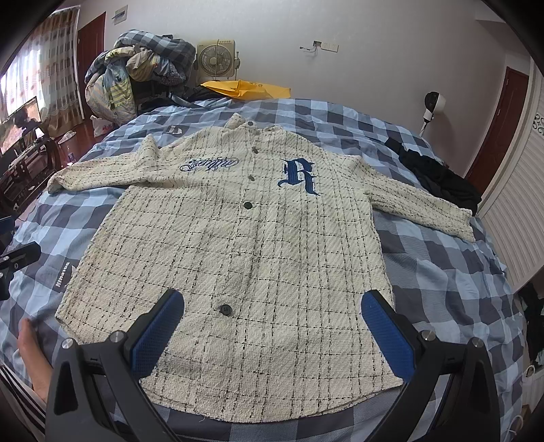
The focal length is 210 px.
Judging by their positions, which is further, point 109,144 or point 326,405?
point 109,144

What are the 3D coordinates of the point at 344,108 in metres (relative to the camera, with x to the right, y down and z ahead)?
(0.337, -0.579, 0.824)

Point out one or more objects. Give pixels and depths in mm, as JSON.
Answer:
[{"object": "blue checked bedspread", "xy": [441, 272], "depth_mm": 311}, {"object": "cream plaid button-up jacket", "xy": [238, 244], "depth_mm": 313}]

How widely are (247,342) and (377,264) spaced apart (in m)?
0.229

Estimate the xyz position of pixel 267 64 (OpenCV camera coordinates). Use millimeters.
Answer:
(-55, -1596, 1533)

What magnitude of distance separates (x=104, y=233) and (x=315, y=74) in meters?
2.091

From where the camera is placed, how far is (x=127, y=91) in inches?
38.60

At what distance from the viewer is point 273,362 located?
0.679 feet

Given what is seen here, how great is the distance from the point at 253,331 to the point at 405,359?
20.1 centimetres

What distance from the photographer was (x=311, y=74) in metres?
1.566

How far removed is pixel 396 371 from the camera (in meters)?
0.060

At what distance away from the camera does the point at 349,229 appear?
35.8 cm

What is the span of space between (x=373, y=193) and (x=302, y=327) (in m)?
0.333

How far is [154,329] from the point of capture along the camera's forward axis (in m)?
0.070

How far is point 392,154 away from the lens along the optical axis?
67.3 centimetres

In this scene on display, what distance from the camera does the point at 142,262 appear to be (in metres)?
0.277

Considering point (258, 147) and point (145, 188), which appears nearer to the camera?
point (145, 188)

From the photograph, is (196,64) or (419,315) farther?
(196,64)
